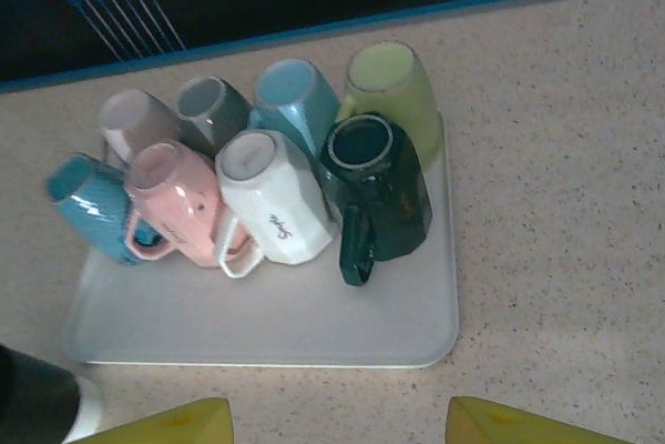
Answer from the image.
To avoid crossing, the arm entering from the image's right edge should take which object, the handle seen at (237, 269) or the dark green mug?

the dark green mug

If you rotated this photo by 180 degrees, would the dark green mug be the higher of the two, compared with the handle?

no

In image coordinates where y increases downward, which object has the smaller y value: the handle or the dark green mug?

the dark green mug

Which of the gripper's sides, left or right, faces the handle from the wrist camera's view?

left

